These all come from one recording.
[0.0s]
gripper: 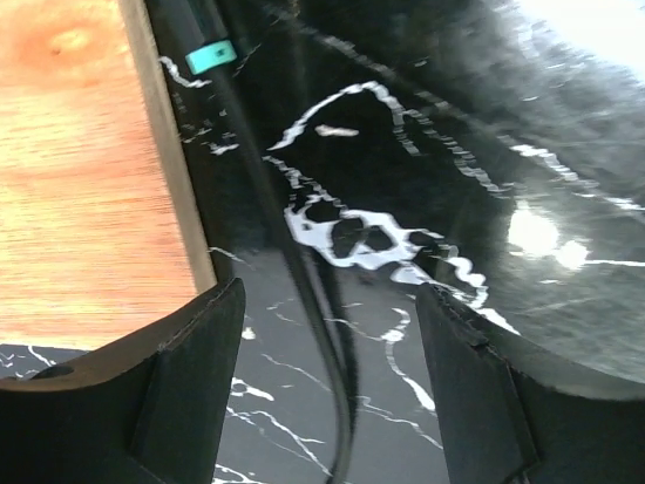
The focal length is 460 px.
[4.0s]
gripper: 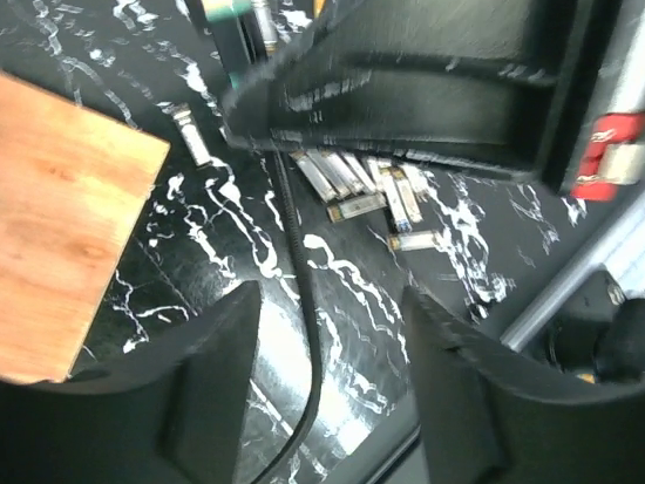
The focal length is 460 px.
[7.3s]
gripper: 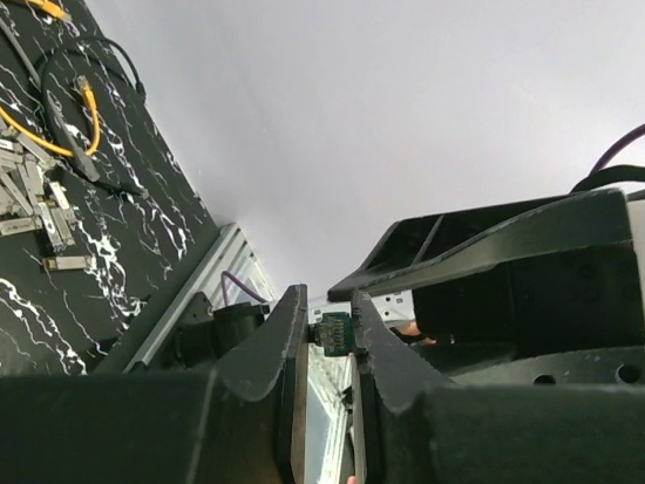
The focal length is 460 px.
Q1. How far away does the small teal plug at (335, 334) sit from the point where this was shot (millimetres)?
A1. around 142 mm

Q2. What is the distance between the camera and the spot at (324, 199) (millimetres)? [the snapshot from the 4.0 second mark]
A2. around 429 mm

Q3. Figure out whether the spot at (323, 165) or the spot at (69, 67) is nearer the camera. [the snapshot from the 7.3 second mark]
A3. the spot at (69, 67)

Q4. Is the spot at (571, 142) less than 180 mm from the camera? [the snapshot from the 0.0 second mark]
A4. yep

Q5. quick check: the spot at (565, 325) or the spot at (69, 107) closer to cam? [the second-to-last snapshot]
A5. the spot at (69, 107)

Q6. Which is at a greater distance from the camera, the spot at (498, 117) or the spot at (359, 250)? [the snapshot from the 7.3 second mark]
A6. the spot at (359, 250)

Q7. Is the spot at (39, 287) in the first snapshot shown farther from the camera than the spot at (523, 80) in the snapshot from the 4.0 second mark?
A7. yep

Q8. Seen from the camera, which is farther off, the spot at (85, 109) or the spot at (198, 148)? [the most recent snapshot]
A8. the spot at (198, 148)

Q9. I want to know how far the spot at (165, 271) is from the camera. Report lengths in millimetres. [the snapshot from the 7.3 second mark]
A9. around 674 mm

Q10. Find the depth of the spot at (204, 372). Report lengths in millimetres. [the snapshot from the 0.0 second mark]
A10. around 109 mm

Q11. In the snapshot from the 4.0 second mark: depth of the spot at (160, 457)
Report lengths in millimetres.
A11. around 70 mm

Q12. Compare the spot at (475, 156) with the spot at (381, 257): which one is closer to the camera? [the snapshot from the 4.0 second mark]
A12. the spot at (475, 156)

